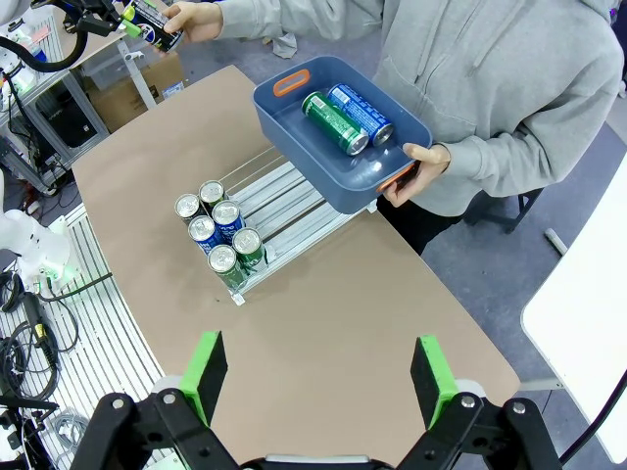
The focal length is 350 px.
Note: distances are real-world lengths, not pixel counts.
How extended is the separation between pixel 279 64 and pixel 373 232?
1877 millimetres

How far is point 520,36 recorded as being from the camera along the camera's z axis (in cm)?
40.1

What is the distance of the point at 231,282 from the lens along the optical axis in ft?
2.206

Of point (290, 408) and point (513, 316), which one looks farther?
point (513, 316)

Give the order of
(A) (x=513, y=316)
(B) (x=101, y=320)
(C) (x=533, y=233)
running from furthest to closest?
(C) (x=533, y=233)
(A) (x=513, y=316)
(B) (x=101, y=320)

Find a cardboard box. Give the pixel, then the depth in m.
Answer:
(118, 103), 1.790 m

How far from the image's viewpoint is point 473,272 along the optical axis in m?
1.698

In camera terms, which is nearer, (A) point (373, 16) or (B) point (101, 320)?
(A) point (373, 16)

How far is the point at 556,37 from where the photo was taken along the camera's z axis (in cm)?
36.3

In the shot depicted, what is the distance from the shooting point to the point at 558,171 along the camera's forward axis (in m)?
0.525

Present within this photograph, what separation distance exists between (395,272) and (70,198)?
6.510ft

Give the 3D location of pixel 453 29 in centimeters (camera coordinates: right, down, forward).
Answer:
(23.2, -35.4, 47.6)

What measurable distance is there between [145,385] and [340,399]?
49.9cm

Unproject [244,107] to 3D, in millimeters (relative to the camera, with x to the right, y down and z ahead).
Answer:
(-191, -382, 926)

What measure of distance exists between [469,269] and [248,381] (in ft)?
4.627

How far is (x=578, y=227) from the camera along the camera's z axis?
1779 millimetres

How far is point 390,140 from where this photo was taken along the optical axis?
0.624 meters

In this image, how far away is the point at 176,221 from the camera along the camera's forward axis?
0.797m
